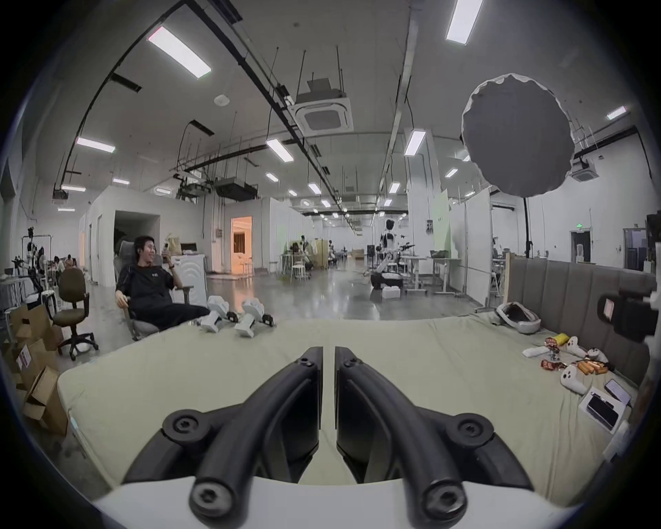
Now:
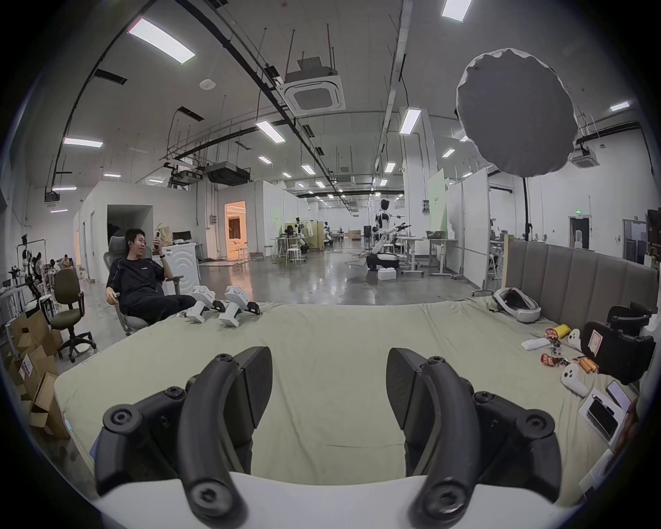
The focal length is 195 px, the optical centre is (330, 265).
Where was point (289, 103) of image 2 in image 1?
[299, 123]
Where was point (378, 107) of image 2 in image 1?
[384, 129]
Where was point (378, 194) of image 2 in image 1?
[382, 214]
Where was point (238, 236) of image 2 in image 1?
[242, 250]
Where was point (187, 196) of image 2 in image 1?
[194, 208]
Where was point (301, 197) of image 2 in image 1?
[306, 215]
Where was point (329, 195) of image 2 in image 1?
[334, 214]
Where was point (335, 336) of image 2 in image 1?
[350, 347]
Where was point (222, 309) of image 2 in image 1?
[236, 320]
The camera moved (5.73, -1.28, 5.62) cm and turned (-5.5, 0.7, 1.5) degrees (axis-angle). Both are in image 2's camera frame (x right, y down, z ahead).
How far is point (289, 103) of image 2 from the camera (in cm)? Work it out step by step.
In image 1: (299, 123)
Lens distortion: too large to triangulate
Depth ~ 264.2 cm
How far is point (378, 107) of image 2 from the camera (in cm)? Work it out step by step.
In image 1: (384, 129)
Lens distortion: too large to triangulate
Depth ~ 472.3 cm
